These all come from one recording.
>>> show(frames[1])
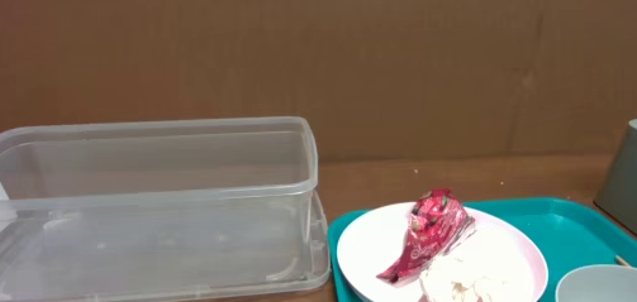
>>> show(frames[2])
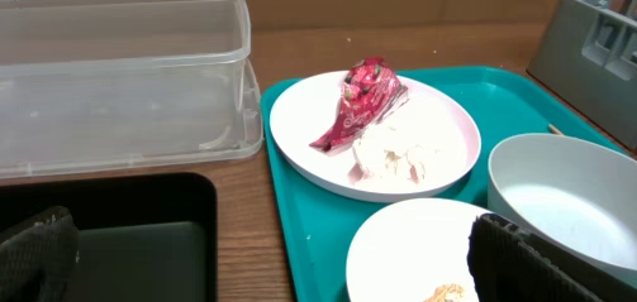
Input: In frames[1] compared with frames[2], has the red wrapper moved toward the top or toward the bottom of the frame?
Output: toward the bottom
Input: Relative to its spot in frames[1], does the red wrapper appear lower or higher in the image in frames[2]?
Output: higher
